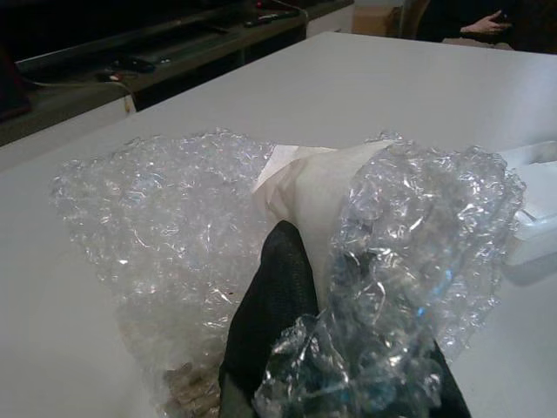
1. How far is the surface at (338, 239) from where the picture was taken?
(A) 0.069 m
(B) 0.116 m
(A)
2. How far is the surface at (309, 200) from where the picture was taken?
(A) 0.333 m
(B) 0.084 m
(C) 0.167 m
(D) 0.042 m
(B)
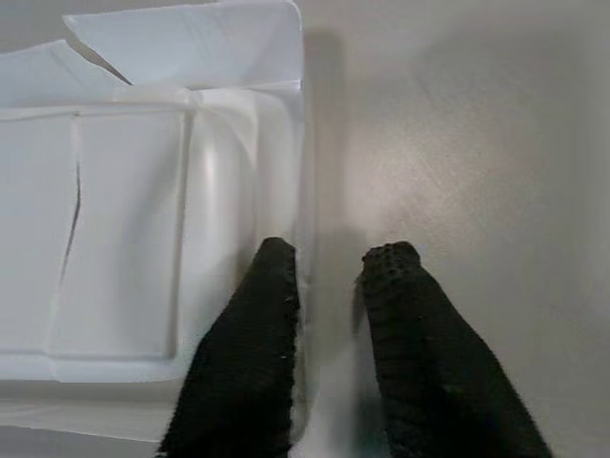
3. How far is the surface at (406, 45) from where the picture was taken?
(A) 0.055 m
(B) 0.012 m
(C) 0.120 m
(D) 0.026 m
(C)
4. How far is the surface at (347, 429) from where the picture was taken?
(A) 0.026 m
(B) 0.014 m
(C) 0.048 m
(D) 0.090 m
(D)
